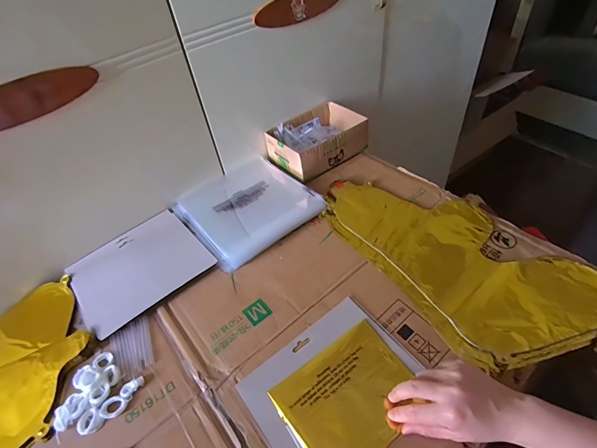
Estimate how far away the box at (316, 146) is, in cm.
71.8
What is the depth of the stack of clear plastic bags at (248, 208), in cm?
64.4
